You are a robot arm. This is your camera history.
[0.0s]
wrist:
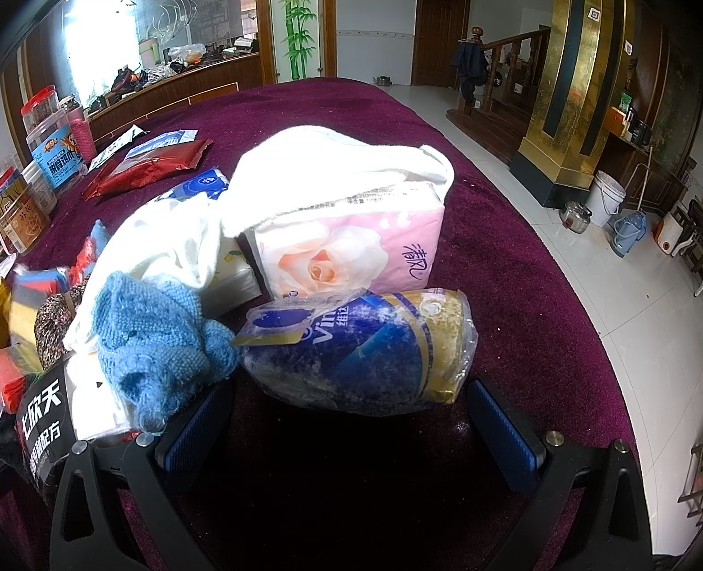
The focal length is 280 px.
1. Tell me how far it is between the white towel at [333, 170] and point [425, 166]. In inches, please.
1.6 inches.
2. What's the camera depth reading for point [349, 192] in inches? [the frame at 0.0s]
3.9 inches.
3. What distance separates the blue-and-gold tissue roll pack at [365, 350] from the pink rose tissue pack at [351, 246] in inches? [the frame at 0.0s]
1.6 inches.
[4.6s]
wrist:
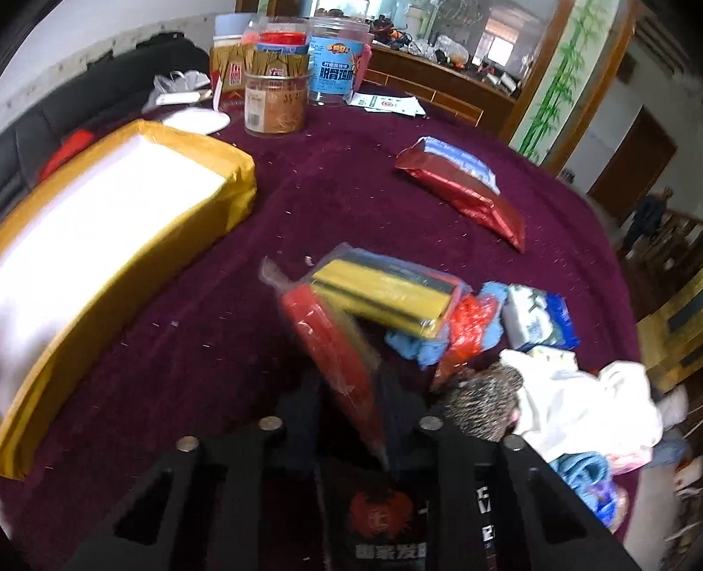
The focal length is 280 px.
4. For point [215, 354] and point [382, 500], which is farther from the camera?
Point [215, 354].
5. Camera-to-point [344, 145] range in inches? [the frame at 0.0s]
4.5 inches.
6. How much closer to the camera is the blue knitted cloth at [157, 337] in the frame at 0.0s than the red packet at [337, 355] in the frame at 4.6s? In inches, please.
2.0 inches.
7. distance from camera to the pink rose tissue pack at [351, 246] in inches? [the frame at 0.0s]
4.1 inches.
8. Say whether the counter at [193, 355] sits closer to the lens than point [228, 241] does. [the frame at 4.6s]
Yes.
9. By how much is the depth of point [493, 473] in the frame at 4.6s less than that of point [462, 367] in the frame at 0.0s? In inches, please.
0.9 inches.
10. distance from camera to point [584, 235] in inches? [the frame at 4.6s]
13.8 inches.
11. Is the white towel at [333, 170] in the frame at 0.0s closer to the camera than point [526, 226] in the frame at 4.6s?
Yes.
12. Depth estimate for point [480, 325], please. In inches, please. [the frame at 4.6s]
6.1 inches.
